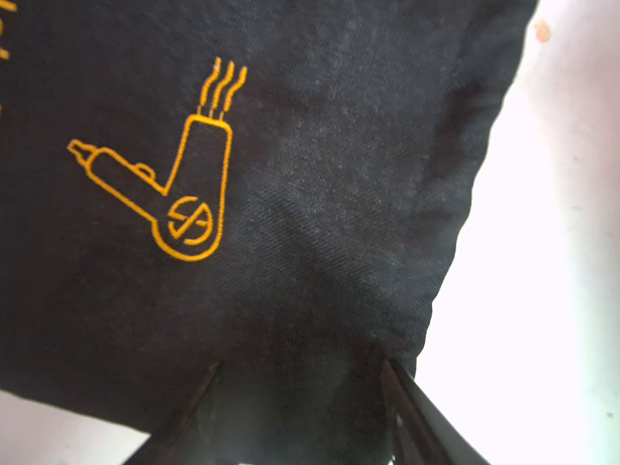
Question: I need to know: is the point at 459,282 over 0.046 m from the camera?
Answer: Yes.

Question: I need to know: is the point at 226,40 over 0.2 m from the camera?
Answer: No.

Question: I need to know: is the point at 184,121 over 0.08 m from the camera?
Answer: Yes.

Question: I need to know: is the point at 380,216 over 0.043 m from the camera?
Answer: Yes.

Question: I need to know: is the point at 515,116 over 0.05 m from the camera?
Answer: Yes.

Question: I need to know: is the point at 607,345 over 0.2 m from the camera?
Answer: No.

